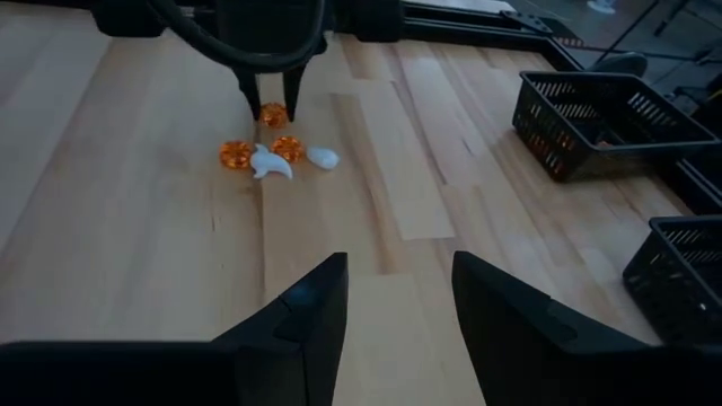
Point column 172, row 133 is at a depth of 28.2 cm.
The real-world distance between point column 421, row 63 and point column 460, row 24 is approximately 12.4 cm.
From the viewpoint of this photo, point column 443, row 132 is 35.0 cm away.
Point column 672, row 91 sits 242.0 cm from the camera.
